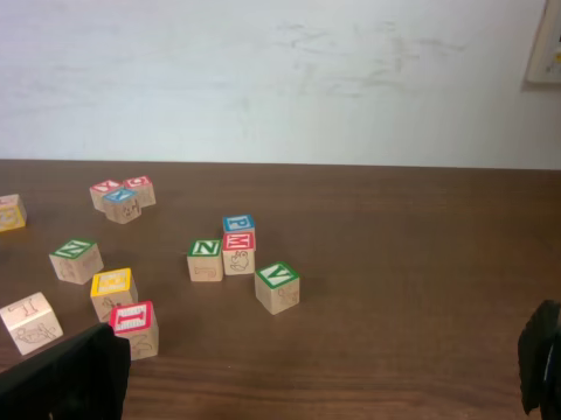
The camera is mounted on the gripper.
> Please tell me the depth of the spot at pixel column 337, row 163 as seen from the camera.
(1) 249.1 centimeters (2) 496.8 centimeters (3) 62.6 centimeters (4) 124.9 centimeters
(3)
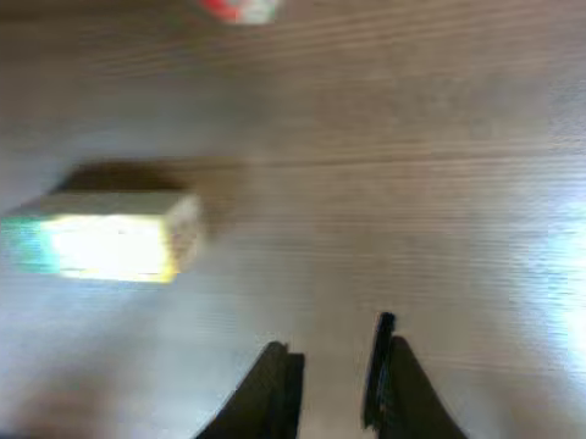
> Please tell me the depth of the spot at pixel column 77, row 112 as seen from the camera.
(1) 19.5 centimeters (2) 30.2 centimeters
(1)
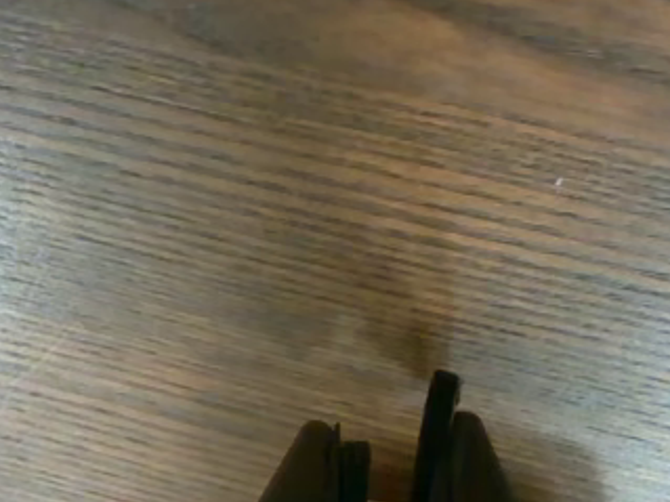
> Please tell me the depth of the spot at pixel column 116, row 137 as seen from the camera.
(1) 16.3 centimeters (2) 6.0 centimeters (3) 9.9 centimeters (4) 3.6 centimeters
(3)
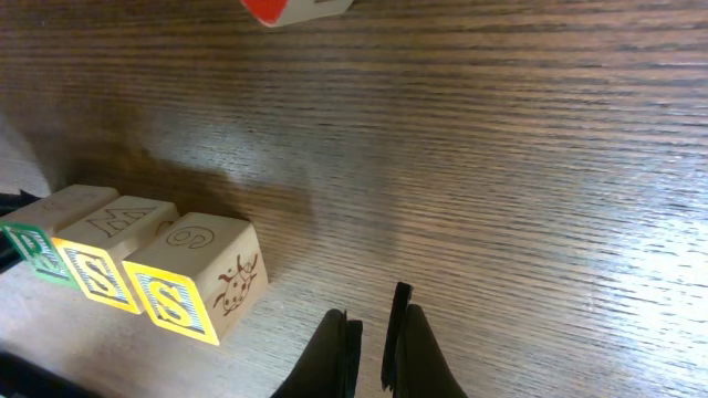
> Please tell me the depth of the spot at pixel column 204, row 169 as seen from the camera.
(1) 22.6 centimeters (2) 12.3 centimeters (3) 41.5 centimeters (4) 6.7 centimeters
(2)
